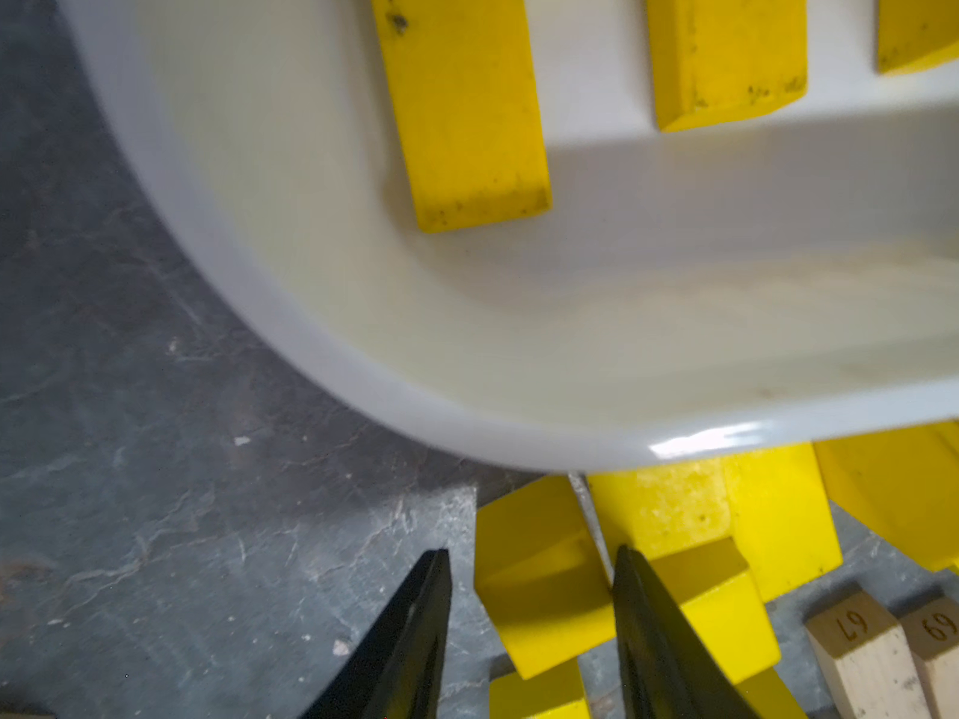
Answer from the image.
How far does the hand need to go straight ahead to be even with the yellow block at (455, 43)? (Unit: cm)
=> About 3.3 cm.
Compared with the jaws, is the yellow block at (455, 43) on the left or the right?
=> The yellow block at (455, 43)? left.
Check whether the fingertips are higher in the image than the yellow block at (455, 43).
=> No.
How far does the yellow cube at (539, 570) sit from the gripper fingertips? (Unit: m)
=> Around 0.003 m, I'd say.
